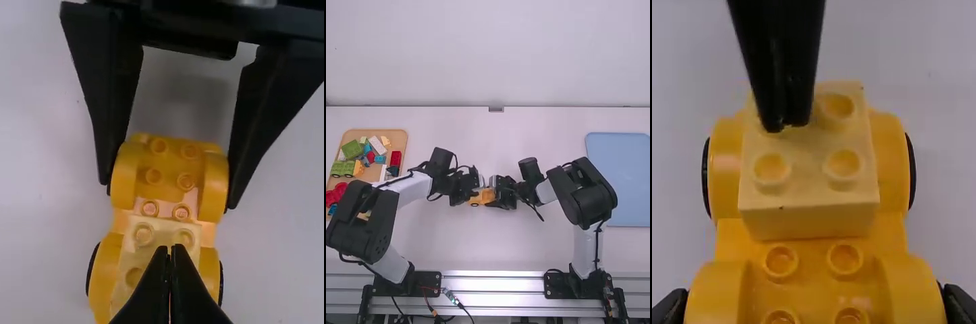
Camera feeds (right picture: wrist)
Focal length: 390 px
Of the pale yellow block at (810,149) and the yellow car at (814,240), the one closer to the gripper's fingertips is the yellow car.
